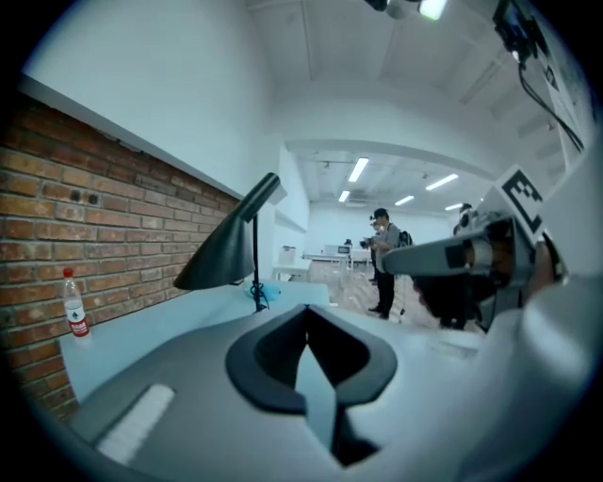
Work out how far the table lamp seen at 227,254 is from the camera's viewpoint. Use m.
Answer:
Approximately 0.224 metres.
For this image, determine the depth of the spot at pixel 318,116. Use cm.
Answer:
Approximately 125.3 centimetres.
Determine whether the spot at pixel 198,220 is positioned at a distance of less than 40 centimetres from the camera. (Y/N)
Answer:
N.
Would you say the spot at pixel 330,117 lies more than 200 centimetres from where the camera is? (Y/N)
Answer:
N.
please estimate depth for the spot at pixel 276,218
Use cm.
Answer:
Approximately 217.9 centimetres.
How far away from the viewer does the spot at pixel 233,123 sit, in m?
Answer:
Approximately 0.756 metres.
